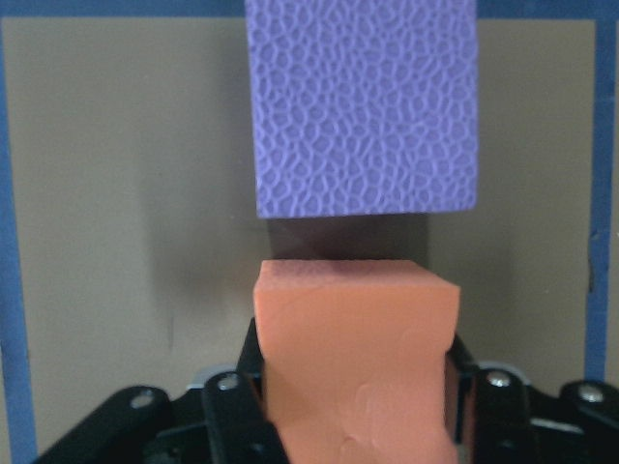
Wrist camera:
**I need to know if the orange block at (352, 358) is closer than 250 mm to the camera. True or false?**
True

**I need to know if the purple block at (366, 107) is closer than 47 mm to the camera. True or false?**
False

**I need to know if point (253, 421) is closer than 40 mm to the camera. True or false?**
False

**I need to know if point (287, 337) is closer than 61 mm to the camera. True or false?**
False

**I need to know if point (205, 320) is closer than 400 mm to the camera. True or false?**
True

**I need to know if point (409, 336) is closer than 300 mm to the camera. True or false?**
True

